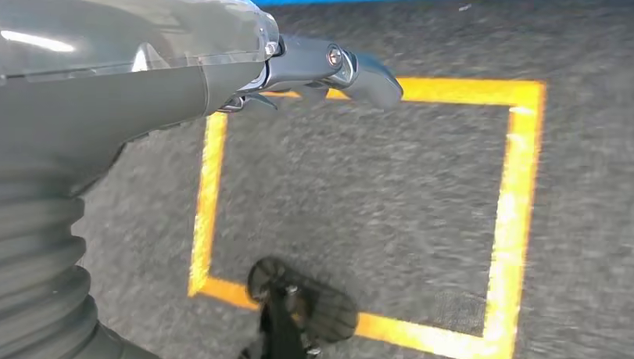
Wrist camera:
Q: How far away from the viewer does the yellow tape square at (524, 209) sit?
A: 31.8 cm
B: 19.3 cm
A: A
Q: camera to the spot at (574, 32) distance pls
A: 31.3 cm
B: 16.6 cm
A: A
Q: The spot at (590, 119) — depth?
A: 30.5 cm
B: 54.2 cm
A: A
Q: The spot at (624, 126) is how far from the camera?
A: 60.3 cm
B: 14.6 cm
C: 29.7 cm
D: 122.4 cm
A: C
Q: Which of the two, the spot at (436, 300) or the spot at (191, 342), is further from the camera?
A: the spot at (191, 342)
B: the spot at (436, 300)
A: A
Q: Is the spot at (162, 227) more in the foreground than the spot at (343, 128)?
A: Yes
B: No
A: B
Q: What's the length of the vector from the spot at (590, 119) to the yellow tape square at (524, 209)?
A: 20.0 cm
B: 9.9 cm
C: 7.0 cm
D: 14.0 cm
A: B
